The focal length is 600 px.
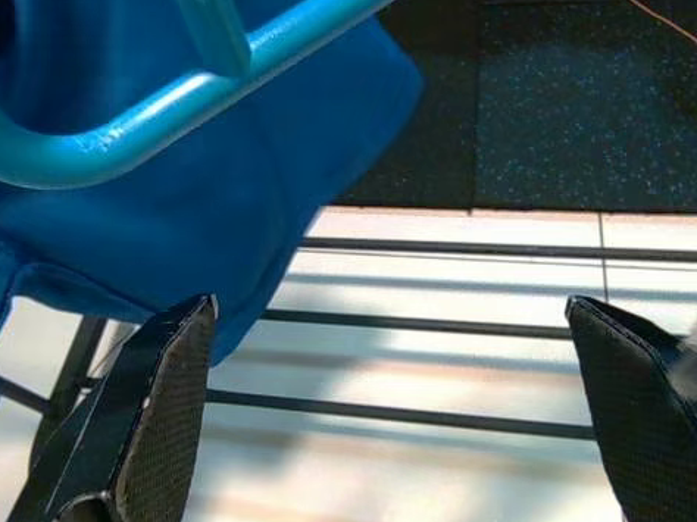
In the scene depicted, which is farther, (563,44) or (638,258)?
(563,44)

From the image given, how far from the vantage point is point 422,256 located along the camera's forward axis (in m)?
0.823

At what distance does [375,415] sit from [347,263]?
22.1 centimetres

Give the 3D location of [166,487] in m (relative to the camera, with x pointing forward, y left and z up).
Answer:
(0.081, 0.024, -0.030)

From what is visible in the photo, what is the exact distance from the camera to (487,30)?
100.3 cm

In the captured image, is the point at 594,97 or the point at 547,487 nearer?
the point at 547,487

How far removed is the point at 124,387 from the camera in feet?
0.259

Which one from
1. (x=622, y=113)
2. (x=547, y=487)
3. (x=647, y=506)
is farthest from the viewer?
(x=622, y=113)

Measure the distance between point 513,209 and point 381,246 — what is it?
0.635 ft

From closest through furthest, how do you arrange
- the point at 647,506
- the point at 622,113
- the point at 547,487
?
the point at 647,506
the point at 547,487
the point at 622,113

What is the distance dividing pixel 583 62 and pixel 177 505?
1001 mm

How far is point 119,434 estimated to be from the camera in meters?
0.072

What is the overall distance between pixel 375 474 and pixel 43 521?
69.1 cm

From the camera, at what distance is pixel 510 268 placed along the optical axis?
797 mm

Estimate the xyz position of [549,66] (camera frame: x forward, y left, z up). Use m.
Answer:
(0.942, -0.322, 0.311)

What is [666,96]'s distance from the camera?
87.6 centimetres

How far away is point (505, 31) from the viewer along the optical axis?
39.15 inches

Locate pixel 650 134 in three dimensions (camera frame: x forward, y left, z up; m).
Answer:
(0.852, -0.436, 0.182)

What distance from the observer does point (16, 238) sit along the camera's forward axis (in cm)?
23.7

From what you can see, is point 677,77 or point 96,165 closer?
point 96,165

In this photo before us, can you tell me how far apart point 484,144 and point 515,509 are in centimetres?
50.1

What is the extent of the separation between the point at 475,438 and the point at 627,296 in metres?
0.265

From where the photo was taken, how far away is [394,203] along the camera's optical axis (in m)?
0.872
